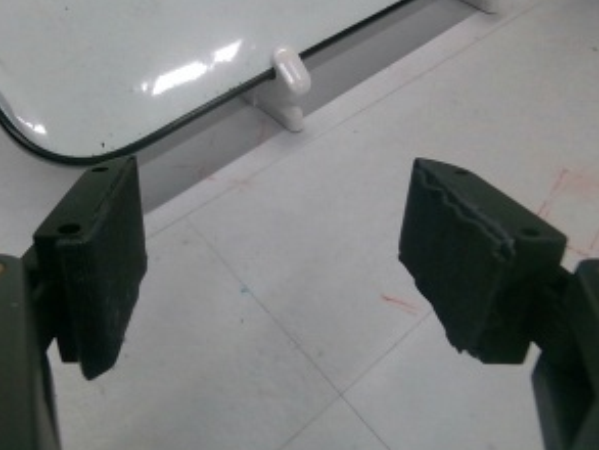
Euclidean the white board stand located at column 289, row 82–the spot at column 60, row 246	0.14 meters.
farther from camera (the spot at column 405, row 426 vs the spot at column 236, row 158)	The spot at column 236, row 158.
camera-to-spot at column 60, row 246 distance	0.07 meters.
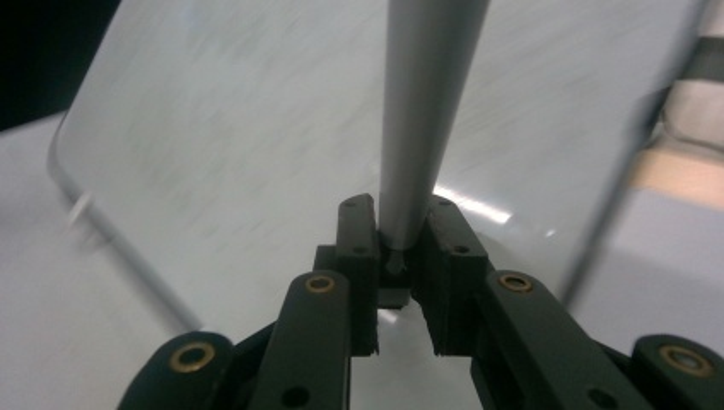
Euclidean the spot at column 383, row 332–the whiteboard located at column 258, row 128	0.12 meters.
farther from camera (the whiteboard located at column 258, row 128 vs the spot at column 383, row 332)	The whiteboard located at column 258, row 128.
camera-to-spot at column 444, row 236 distance	0.08 meters.
